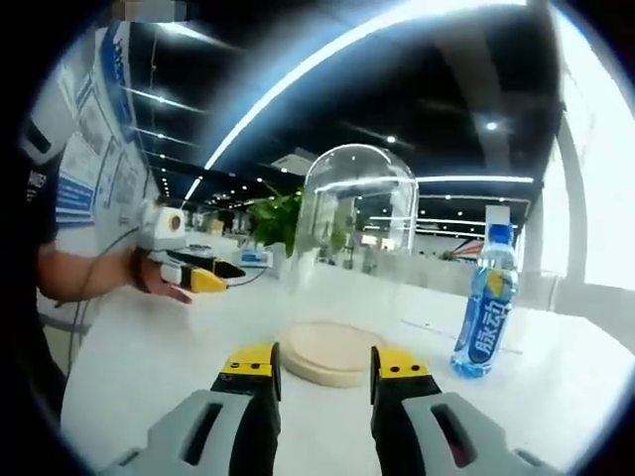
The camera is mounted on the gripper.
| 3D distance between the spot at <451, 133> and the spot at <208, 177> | 17.6 feet. |
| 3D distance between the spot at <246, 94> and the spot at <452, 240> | 17.3 feet. |
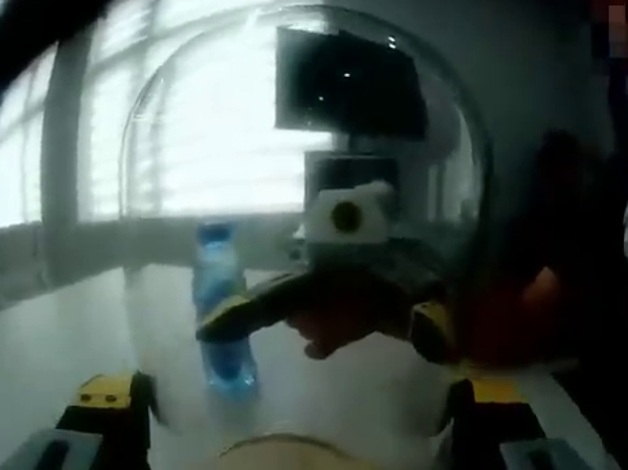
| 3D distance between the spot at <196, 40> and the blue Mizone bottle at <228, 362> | 5.5 feet. |
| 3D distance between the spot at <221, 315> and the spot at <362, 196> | 0.5 feet. |
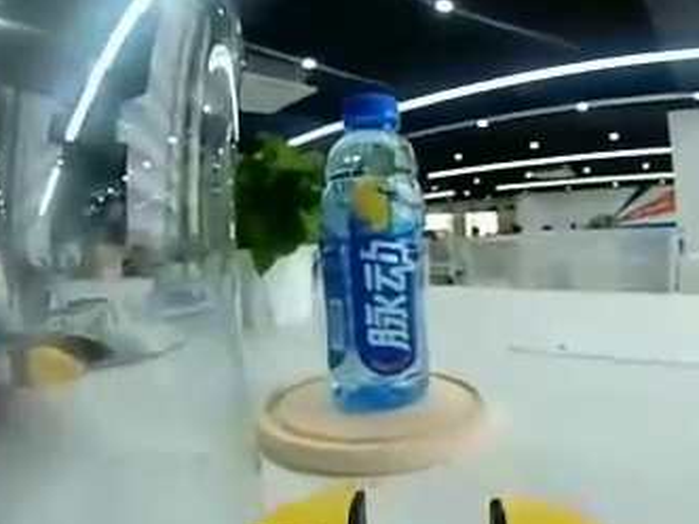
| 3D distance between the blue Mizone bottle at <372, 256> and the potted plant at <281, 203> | 1.4 feet. |
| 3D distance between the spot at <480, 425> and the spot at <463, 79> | 14.3 feet. |
